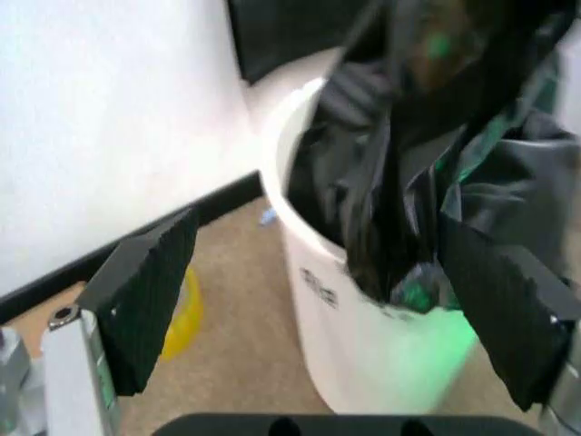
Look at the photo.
the spot at pixel (229, 159) camera depth:
56.6 cm
the spot at pixel (241, 272) depth value:
49.8 cm
the spot at pixel (169, 193) camera range:
53.3 cm
the spot at pixel (291, 84) / the spot at pixel (169, 193) distance:
27.8 cm
sensor-to-spot at pixel (291, 84) distance:
57.0 cm
depth to the spot at pixel (494, 287):
9.1 cm
the spot at pixel (164, 391) to the spot at pixel (229, 159) straight line:
31.6 cm
the spot at pixel (164, 391) distance from viewpoint:
39.9 cm
